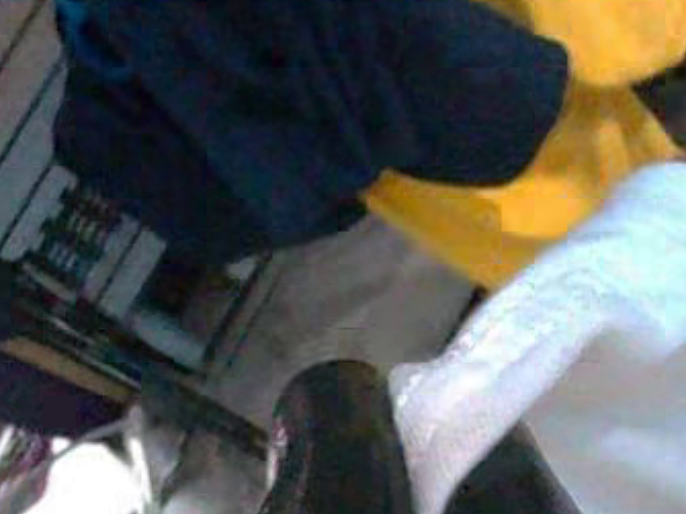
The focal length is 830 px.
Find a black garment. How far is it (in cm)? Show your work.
Location: (304, 66)
Endpoints: (55, 143), (537, 38)
Size in the image = sqrt((537 - 55)^2 + (143 - 38)^2) = 493 px
Real size: about 40.4 cm
Depth = focal length * real size / size in the image = 830 * 40.4 / 493 = 68.0 cm
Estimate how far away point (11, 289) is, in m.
1.00
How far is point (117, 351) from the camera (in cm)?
111.9
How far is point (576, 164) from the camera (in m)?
0.77
